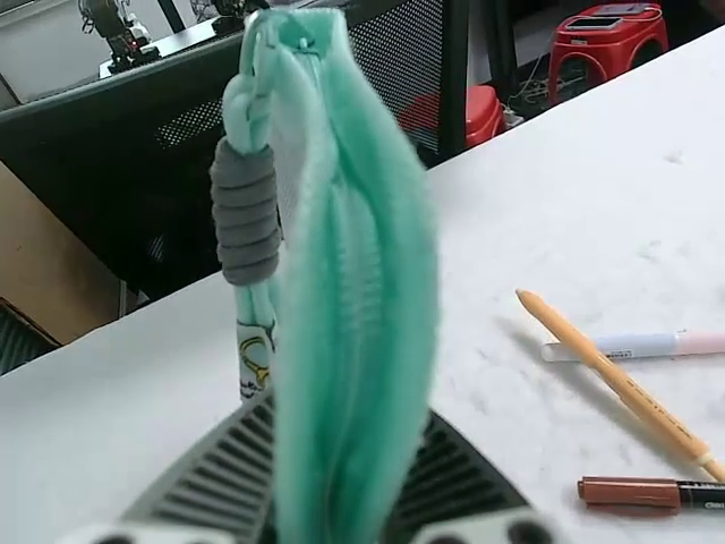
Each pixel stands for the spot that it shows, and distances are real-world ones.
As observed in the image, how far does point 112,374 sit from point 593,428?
0.351m

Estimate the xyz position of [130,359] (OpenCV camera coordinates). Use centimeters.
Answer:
(-18.9, 7.1, 41.9)

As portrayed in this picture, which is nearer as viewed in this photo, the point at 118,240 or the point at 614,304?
the point at 614,304

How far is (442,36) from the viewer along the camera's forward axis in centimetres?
55.7

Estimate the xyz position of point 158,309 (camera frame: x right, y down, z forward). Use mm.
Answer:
(-182, 33, 458)

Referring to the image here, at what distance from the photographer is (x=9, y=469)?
0.364 meters

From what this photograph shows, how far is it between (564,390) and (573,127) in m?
0.318

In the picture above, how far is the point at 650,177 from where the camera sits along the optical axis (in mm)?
407

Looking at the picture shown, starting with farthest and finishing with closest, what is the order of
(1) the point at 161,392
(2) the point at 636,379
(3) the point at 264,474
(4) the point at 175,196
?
(4) the point at 175,196, (1) the point at 161,392, (2) the point at 636,379, (3) the point at 264,474

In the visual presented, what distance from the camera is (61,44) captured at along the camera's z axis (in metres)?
1.489

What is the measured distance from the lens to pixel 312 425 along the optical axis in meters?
0.121

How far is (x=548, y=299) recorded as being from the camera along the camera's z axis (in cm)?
33.8

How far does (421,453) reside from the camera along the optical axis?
0.129m

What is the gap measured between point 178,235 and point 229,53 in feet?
0.730

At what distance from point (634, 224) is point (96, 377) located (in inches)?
16.93

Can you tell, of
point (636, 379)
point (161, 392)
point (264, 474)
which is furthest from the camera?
point (161, 392)

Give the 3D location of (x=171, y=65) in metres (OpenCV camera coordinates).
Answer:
(-0.141, -0.154, 0.381)

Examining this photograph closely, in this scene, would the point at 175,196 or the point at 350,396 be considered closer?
the point at 350,396

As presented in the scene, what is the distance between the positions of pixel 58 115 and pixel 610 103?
1.634 feet

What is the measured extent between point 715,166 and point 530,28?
178.3 centimetres

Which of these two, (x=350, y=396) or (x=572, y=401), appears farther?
(x=572, y=401)

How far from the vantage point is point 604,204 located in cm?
39.8

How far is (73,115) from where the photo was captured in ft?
1.251
